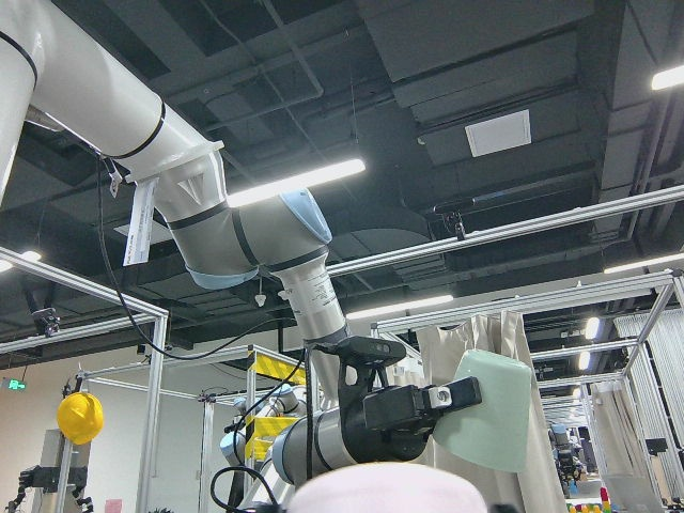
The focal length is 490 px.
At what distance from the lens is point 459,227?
148.6 centimetres

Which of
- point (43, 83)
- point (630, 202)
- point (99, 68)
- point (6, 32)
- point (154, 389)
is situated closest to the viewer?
point (6, 32)

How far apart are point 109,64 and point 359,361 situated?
519mm

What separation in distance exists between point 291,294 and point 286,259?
0.204ft

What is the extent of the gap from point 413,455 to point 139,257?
0.485 metres

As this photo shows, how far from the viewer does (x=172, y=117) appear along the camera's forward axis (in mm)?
781

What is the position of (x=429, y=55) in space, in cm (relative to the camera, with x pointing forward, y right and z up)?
(323.1, 56.1, 130.7)

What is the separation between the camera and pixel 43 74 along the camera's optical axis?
58.7 centimetres

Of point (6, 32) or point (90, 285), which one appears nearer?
point (6, 32)

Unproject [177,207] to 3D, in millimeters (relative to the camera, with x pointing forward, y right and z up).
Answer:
(810, -271, 77)

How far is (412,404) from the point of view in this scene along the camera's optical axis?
41.1 cm

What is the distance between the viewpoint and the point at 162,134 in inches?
29.54

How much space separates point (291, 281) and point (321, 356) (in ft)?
0.435

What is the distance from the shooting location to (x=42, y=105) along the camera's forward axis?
62.5 centimetres

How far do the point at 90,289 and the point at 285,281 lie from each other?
1035 millimetres

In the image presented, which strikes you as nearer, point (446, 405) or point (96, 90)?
point (446, 405)

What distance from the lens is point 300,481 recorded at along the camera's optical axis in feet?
1.781

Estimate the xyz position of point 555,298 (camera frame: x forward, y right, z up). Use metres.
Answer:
(1.916, 0.821, -0.170)

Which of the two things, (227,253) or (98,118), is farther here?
(227,253)

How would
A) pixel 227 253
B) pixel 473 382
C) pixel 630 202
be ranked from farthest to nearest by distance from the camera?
pixel 630 202
pixel 227 253
pixel 473 382

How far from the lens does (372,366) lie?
0.563 meters

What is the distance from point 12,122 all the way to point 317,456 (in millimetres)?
480

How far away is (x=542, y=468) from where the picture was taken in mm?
1660
